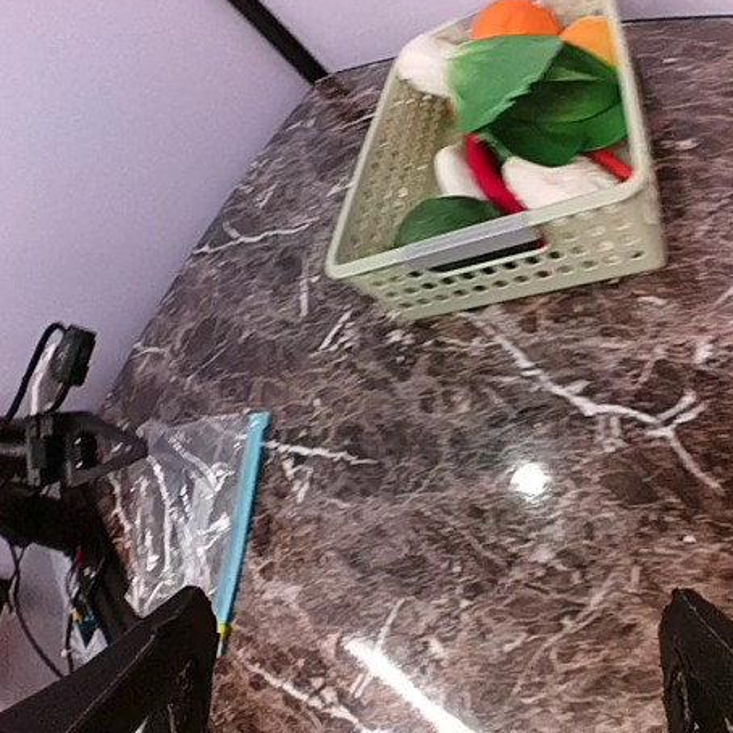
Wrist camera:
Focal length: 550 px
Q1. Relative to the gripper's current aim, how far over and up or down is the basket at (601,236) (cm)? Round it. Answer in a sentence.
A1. The in-plane displacement between the gripper axis and the basket at (601,236) amounts to 9 centimetres to the right and 2 centimetres up.

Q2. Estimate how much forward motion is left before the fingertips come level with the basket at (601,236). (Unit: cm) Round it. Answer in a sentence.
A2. Projected onto the approach axis, the distance from the fingertips to the basket at (601,236) comes to 23 centimetres.

